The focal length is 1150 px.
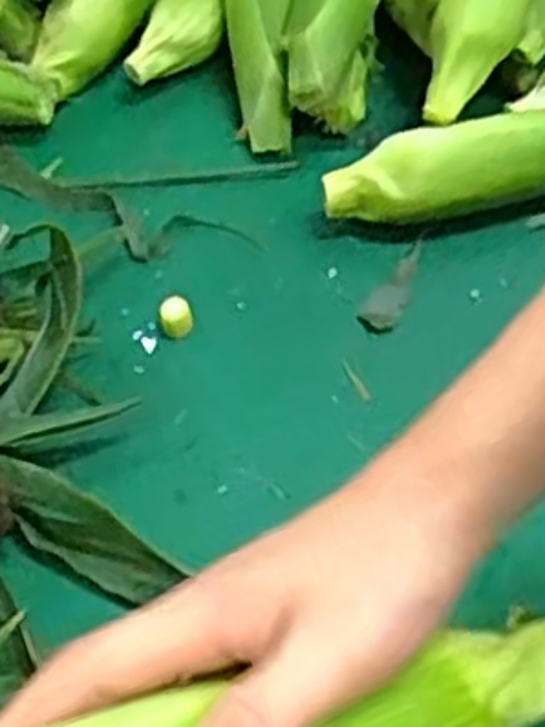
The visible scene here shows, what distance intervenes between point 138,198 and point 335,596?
47.0 cm

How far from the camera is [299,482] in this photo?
0.622m

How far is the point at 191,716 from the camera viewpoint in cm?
30.8

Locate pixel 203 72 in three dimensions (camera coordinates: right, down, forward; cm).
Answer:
(-4.9, -20.6, 80.8)

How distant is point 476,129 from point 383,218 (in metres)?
0.078

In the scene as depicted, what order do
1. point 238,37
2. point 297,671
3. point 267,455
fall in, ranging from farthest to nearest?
point 238,37
point 267,455
point 297,671

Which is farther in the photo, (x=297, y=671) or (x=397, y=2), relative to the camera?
(x=397, y=2)

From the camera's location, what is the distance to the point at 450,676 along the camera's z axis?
0.347 m

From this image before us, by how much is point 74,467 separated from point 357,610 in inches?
12.66

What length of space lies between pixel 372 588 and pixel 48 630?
0.300 m

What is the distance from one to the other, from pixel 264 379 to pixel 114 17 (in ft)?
0.987

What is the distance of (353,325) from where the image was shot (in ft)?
2.259

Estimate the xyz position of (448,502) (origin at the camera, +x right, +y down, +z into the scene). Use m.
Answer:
(0.048, 0.038, 0.321)

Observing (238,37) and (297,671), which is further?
(238,37)

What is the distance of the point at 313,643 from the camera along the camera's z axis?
0.303 m

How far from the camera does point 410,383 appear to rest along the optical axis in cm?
66.5

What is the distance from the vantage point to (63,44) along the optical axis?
0.773 meters

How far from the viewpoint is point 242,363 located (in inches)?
26.10

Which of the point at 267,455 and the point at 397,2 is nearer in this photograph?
the point at 267,455

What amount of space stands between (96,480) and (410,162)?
27.3 cm

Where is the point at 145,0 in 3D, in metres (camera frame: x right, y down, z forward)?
(-0.090, -0.256, 0.804)

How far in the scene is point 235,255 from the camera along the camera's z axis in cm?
71.0

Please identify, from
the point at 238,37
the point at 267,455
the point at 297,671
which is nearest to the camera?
the point at 297,671
